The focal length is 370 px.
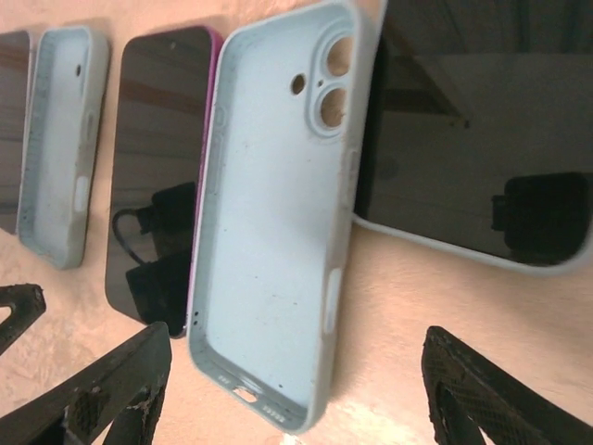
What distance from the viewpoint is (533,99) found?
3.84 inches

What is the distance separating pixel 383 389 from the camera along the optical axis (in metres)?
0.128

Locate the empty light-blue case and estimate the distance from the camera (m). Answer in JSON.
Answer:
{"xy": [278, 213], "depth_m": 0.148}

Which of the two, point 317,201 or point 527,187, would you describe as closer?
point 527,187

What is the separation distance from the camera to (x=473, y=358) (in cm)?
7.4

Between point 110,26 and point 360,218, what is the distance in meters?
0.199

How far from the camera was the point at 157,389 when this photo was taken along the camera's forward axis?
8.9 centimetres

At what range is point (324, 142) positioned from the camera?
0.451 feet

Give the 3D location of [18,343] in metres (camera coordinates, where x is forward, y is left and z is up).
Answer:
(0.281, 0.214, -0.096)

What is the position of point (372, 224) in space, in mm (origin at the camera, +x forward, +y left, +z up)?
(123, -26, -2)

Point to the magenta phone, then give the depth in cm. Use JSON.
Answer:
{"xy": [153, 176], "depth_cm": 18.4}

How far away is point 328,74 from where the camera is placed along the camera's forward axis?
0.136 metres

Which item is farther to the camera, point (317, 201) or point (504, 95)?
point (317, 201)

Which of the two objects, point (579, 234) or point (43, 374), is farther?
point (43, 374)

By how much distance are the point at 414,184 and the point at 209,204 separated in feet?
0.296

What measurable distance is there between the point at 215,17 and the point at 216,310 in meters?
0.137

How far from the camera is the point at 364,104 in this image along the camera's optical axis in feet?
0.397

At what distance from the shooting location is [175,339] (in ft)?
0.609
